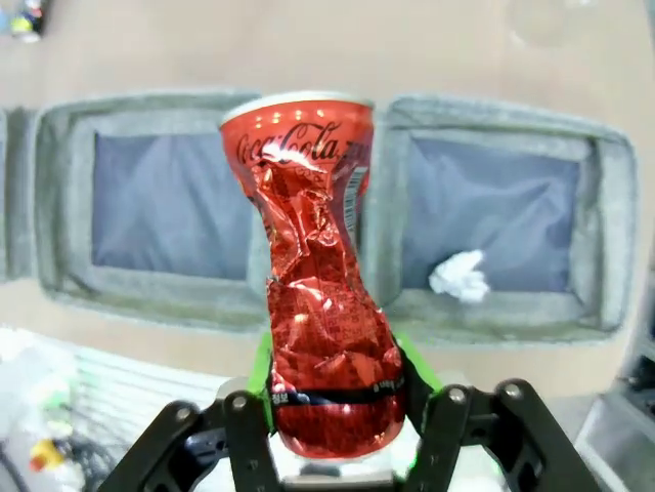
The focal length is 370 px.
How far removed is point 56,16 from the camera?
35.1 centimetres

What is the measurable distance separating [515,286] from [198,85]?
0.42 meters

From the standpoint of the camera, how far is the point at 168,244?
1.299 ft

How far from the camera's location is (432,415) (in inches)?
3.64

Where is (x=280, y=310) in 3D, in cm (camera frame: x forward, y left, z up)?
(12.5, 1.5, -1.8)

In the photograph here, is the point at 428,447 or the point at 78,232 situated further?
the point at 78,232

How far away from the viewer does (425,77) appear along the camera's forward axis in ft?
1.18

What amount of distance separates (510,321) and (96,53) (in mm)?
597

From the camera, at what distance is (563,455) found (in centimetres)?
7.1

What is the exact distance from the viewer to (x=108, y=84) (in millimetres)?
370

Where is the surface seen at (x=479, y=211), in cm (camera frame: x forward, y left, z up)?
(37.3, -16.2, 4.6)

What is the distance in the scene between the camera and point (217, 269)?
399 mm

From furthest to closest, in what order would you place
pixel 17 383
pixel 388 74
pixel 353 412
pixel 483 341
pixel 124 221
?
pixel 17 383 → pixel 124 221 → pixel 388 74 → pixel 483 341 → pixel 353 412

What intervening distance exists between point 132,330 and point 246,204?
22.0cm

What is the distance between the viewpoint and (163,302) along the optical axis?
0.40m

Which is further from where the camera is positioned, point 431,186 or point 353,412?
point 431,186

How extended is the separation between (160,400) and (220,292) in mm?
347
